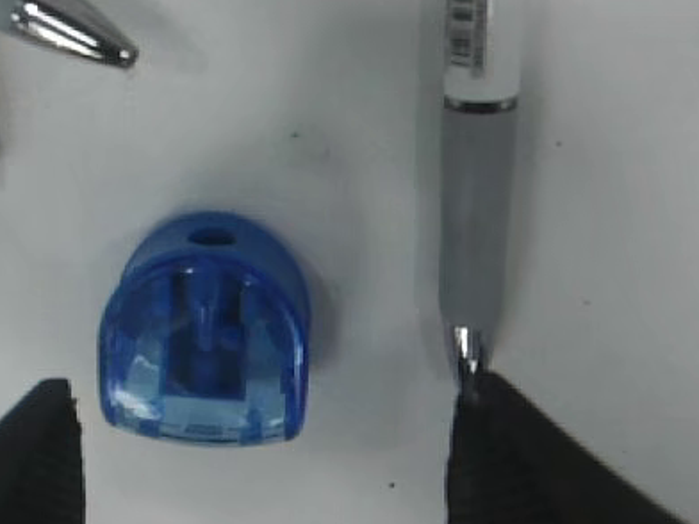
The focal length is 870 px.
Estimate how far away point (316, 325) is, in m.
0.16
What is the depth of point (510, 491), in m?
0.09
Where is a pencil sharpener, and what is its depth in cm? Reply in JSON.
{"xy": [204, 332], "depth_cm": 14.7}
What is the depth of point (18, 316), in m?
0.17
